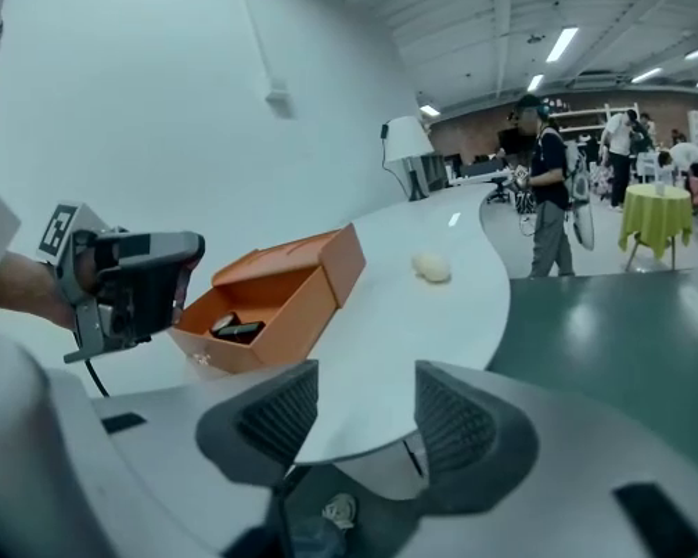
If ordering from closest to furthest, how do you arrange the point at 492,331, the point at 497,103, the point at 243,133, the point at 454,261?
1. the point at 492,331
2. the point at 454,261
3. the point at 243,133
4. the point at 497,103

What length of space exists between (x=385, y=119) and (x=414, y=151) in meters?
0.741

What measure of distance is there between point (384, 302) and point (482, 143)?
5135 millimetres

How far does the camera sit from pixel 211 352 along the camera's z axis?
208 millimetres

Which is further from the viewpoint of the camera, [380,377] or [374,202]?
[374,202]

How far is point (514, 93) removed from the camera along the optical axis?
8.576 feet

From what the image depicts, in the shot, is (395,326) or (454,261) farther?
(454,261)

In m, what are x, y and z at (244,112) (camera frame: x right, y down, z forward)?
(-0.344, -0.514, 0.510)

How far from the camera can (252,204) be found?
57.5cm

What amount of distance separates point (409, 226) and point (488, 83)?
16.639ft

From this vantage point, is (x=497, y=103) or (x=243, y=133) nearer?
(x=243, y=133)

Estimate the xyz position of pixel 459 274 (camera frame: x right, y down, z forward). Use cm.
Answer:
(14.2, -0.3, 24.9)

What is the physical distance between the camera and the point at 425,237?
16.22 inches

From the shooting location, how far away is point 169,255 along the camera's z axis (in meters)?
0.158

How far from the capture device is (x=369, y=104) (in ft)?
3.388

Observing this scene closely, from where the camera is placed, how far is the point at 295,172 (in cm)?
68.4

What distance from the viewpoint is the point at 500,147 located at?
3259mm

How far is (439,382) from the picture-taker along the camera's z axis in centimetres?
8.2

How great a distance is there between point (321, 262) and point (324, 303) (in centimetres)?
5.1

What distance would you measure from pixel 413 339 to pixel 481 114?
17.558 feet

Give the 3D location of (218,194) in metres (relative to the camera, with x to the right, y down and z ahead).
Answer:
(-0.360, -0.221, 0.495)

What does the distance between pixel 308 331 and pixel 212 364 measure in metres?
0.139

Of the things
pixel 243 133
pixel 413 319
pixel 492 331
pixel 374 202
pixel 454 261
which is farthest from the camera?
pixel 374 202
